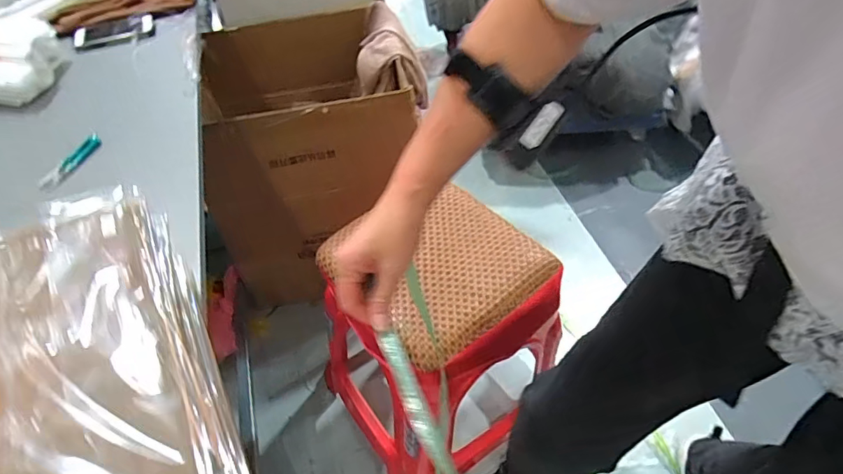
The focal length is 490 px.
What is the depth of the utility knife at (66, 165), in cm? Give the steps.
Opposite edges: (42, 189), (99, 137)
Real span across the line of sight ≈ 10.3 cm
Span in pixels = √((99 − 42)² + (189 − 137)²) = 77 px
Distance = focal length × real span ÷ span in pixels = 490 × 10.3 ÷ 77 = 65.5 cm
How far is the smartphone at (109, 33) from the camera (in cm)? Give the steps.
Opposite edges: (72, 40), (155, 24)
Real span across the line of sight ≈ 14.7 cm
Span in pixels = √((155 − 72)² + (40 − 24)²) = 85 px
Distance = focal length × real span ÷ span in pixels = 490 × 14.7 ÷ 85 = 84.7 cm
